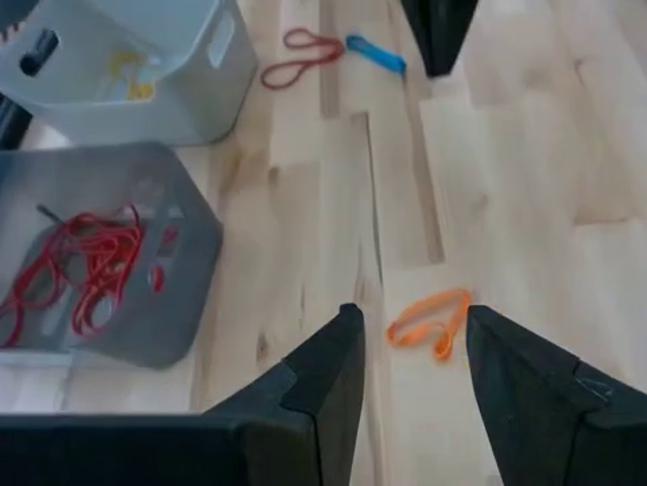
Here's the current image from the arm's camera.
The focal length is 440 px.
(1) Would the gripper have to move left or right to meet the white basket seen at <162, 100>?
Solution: From what I can see, left.
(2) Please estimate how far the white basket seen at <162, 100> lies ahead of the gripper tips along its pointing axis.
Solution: I'd say 26.3 cm.
